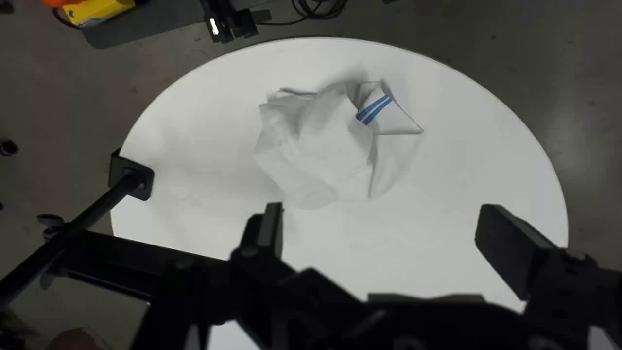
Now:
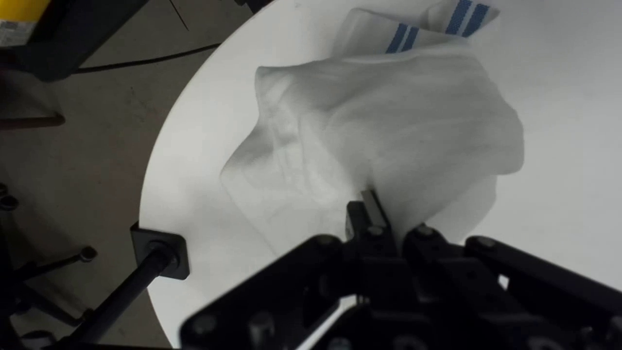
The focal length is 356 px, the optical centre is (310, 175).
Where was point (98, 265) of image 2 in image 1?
[17, 161]
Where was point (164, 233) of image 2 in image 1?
[138, 164]
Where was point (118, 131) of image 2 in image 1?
[72, 39]
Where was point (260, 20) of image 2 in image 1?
[252, 52]
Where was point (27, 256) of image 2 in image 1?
out of view
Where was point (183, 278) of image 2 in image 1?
[145, 199]
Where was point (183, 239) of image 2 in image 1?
[153, 172]
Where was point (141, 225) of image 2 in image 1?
[121, 154]
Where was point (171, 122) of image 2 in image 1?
[170, 91]
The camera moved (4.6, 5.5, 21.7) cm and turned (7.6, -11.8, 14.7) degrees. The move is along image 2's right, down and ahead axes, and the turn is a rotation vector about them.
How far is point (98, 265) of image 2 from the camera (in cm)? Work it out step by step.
In image 1: (17, 161)
Lens distortion: small
Corrected for the turn = (17, 161) rotated by (-7.6, 11.8, -14.7) degrees = (130, 265)
Shift in x = 130 − 98 = 32 px
Pixels from centre = 130 − 310 = -180 px
Depth = (focal length × move right − pixels from centre × move ahead) ÷ shift = (356 × 4.6 − (-180) × 21.7) ÷ 32 = (1637.6 − (-3906)) ÷ 32 = 5543.6 ÷ 32 = 173.2 cm
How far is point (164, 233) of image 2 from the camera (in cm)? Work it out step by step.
In image 1: (138, 164)
Lens distortion: small
Corrected for the turn = (138, 164) rotated by (-7.6, 11.8, -14.7) degrees = (228, 243)
Shift in x = 228 − 164 = 64 px
Pixels from centre = 228 − 310 = -82 px
Depth = (focal length × move right − pixels from centre × move ahead) ÷ shift = (356 × 4.6 − (-82) × 21.7) ÷ 64 = (1637.6 − (-1779.4)) ÷ 64 = 3417 ÷ 64 = 53.4 cm
